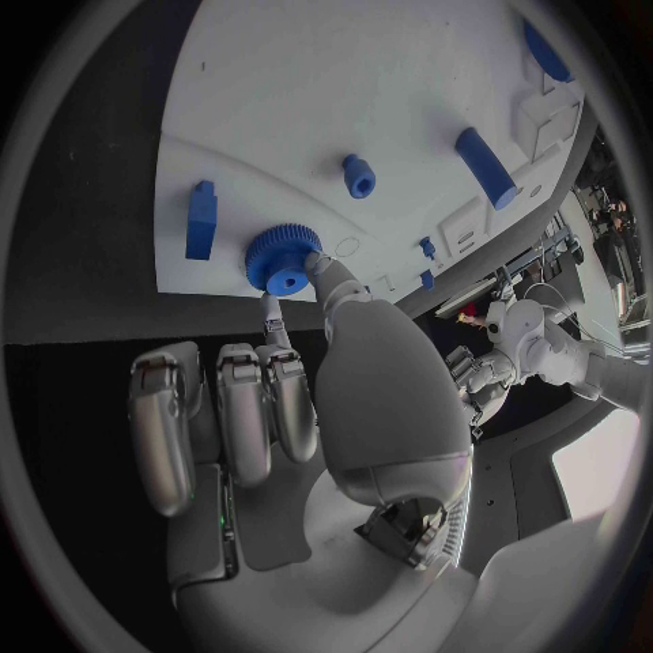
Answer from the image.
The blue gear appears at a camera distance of 11.7 cm.
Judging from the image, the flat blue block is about 3.1 cm long.
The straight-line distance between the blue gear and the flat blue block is 6.1 cm.
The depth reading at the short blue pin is 6.6 cm.
